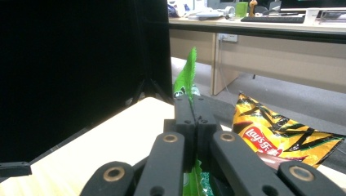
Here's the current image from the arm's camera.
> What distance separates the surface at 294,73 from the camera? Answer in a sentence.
It's about 129.2 centimeters away.
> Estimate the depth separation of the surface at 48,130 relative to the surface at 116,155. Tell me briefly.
68.9 centimeters, approximately.
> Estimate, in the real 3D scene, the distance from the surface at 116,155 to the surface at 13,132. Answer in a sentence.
My estimate is 94.6 centimeters.
